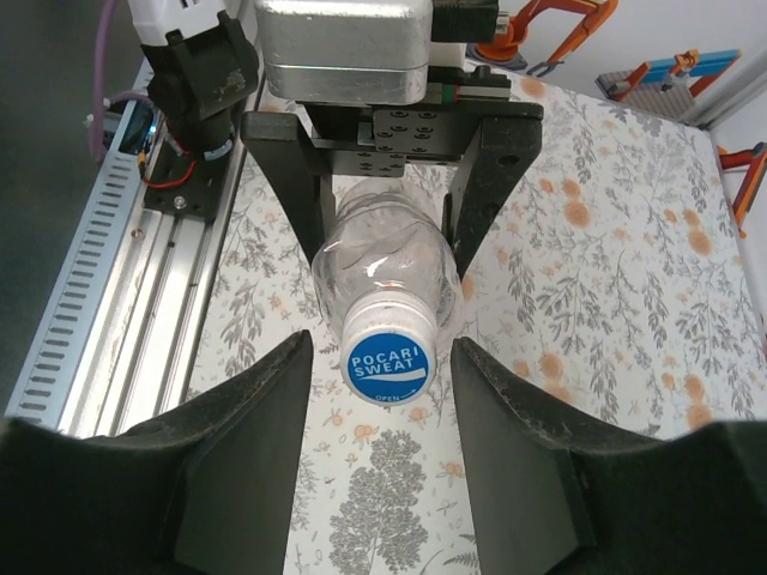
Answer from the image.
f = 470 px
### Report the depth value at the white cap seen at (390, 326). (Unit: cm) Number only.
13.7

### Measure the sideways offset of the white cap seen at (390, 326) from the jaws. (Unit: cm) Number only. Positive means right.
0.3

